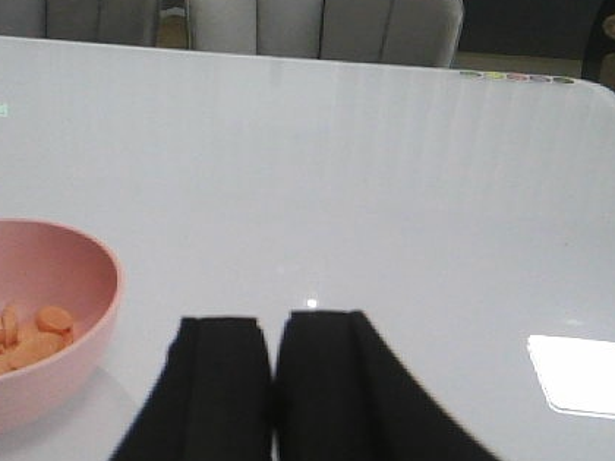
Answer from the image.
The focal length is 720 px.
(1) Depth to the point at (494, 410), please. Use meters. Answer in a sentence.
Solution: The point at (494, 410) appears at a camera distance of 0.387 meters.
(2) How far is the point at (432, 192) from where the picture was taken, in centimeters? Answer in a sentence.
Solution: From the viewpoint of this photo, the point at (432, 192) is 60.1 centimeters away.
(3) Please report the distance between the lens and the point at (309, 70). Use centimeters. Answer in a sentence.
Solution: The point at (309, 70) lies at roughly 86.2 centimeters from the camera.
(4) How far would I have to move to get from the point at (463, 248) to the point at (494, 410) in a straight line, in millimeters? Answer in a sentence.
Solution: Taking depth into account, the point at (463, 248) and the point at (494, 410) are 162 millimeters apart.
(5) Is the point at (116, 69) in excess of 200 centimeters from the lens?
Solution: nope
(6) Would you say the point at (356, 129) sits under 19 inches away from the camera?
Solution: nope
